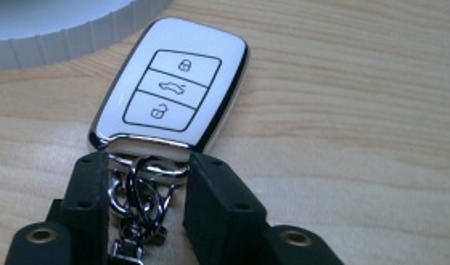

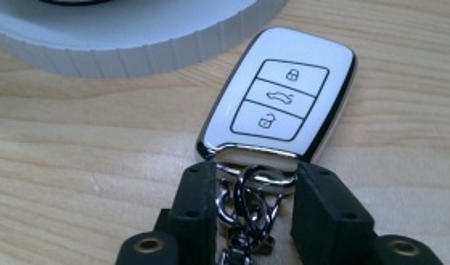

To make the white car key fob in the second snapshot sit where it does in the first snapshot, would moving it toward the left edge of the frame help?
yes
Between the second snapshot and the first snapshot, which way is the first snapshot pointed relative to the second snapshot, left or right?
right
